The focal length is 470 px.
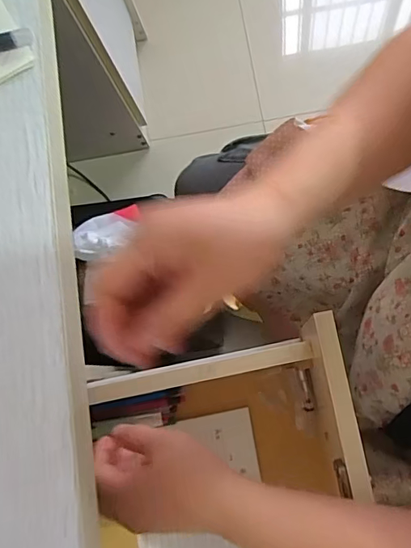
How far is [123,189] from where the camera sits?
1.204 m

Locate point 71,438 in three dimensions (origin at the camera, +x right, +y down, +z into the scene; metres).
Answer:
(-0.074, 0.096, 0.286)

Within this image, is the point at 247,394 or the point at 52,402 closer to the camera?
the point at 52,402

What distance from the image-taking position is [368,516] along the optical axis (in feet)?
0.956

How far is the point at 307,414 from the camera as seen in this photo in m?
0.502

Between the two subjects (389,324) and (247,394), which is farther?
(247,394)

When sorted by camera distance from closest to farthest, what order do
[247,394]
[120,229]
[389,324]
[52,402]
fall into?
[52,402] → [389,324] → [247,394] → [120,229]

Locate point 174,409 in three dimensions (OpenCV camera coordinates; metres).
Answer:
(-0.029, 0.149, 0.523)

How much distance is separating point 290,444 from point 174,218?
34.4 cm

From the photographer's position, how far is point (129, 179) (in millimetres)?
1204

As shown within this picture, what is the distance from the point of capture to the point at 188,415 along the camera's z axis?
0.524 m

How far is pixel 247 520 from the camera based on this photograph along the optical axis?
1.003 feet

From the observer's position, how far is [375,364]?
41.2 cm

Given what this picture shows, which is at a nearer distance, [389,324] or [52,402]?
[52,402]

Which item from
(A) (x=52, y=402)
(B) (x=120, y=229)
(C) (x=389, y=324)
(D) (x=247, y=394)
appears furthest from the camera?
(B) (x=120, y=229)

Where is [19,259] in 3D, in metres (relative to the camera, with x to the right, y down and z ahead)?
(-0.111, -0.009, 0.313)

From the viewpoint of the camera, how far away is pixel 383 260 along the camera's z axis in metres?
0.469

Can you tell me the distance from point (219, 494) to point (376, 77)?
12.07 inches

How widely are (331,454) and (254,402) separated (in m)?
0.100

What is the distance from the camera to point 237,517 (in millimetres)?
309

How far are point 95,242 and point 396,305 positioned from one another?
363 millimetres

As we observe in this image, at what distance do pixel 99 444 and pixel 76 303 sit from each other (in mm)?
163

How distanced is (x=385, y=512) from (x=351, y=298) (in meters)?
0.254
